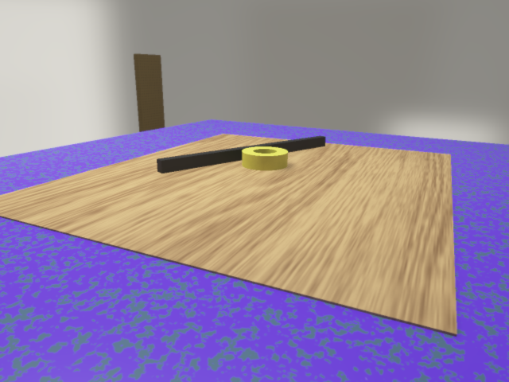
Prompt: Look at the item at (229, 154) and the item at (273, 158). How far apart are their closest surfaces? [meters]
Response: 0.010

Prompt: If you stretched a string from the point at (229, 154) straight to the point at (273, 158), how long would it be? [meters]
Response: 0.071

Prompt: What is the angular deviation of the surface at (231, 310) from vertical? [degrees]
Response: 90

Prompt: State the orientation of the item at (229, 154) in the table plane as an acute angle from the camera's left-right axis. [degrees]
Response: 39

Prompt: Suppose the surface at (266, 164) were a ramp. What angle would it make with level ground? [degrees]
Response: 90

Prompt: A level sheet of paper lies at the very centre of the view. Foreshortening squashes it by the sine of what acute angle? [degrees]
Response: 17

